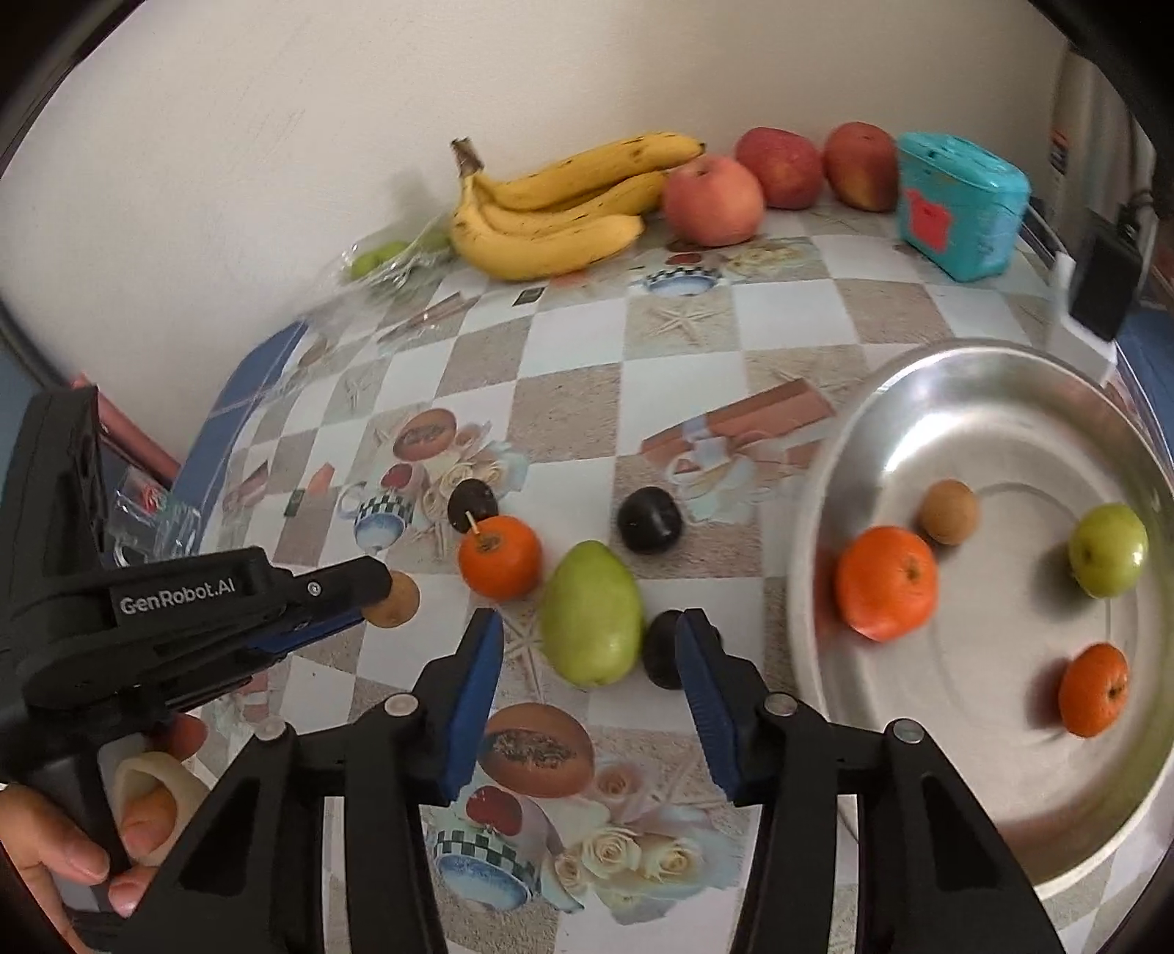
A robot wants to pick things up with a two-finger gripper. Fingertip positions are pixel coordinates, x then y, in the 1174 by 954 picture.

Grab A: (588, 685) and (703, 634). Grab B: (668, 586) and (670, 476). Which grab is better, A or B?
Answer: B

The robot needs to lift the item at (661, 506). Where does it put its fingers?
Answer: [[602, 556], [704, 504]]

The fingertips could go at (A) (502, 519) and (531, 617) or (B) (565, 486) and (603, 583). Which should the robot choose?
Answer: A

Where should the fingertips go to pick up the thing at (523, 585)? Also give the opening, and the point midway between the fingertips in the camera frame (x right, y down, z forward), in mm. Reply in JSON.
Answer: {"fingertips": [[474, 620], [550, 515]], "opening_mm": 59, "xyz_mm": [-32, 28, 198]}

